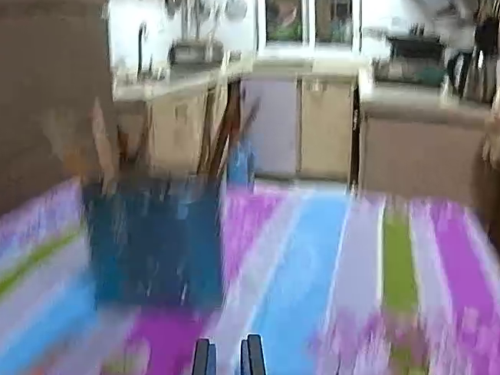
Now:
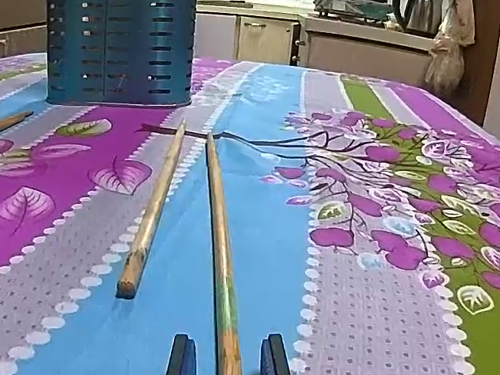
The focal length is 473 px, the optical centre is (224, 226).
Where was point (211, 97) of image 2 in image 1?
[244, 301]
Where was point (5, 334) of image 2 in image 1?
out of view
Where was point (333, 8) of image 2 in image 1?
[390, 73]
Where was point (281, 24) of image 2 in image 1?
[342, 86]
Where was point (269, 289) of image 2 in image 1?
out of view
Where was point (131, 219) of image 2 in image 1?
out of view
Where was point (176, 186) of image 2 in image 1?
out of view
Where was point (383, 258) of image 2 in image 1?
out of view
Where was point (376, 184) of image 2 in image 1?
out of view
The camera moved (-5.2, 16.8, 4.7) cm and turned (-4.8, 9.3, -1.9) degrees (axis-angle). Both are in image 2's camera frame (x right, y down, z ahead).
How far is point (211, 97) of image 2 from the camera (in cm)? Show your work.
Same point in image 1: (244, 301)
Lens distortion: small
Without the rotation = (244, 301) rotated by (4.8, -9.3, 1.9) degrees = (165, 260)
Disparity in y = 260 - 97 = 163 px
Pixels from centre = 260 - 226 = 34 px
Depth = (focal length * move down - pixels from centre * move ahead) / disparity = (473 * 16.8 - 34 * 4.7) / 163 = (7946.4 - 159.8) / 163 = 7786.6 / 163 = 47.8 cm
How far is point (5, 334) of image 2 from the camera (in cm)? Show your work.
Same point in image 1: out of view, so can't triangulate
Depth ~ 13.8 cm
